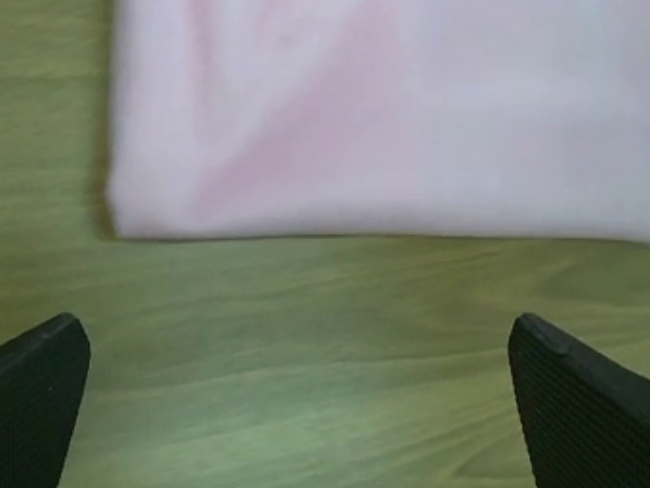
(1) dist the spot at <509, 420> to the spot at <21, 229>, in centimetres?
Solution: 19.6
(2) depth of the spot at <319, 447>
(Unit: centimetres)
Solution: 25.5
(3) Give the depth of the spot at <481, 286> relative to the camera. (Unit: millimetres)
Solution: 290
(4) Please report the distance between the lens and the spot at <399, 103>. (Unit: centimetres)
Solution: 26.7
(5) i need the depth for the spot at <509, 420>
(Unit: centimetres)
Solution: 29.7
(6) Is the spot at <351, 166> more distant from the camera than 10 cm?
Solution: Yes
